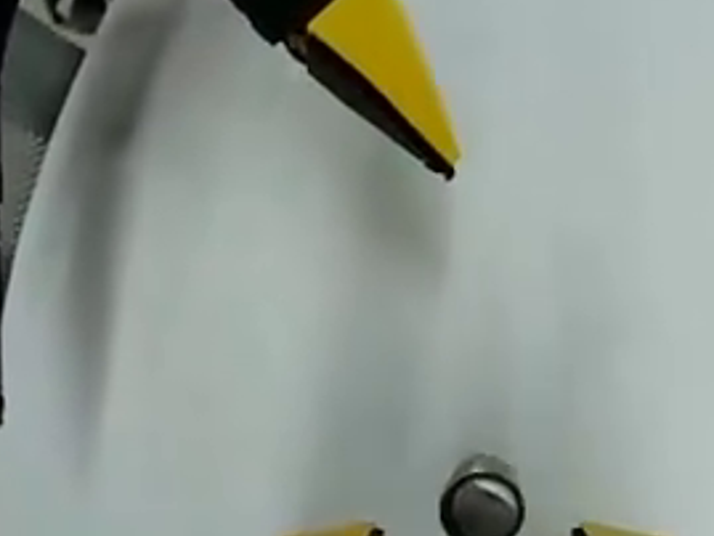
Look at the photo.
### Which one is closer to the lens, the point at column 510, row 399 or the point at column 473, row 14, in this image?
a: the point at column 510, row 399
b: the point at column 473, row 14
a

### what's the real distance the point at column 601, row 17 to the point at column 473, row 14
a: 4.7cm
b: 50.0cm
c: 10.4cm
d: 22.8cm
a

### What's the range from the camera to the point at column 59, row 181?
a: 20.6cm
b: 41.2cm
a

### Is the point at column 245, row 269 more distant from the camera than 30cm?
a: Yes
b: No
b

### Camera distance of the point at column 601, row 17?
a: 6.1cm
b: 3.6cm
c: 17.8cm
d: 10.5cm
c

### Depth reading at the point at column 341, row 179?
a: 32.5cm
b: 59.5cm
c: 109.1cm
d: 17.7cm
d

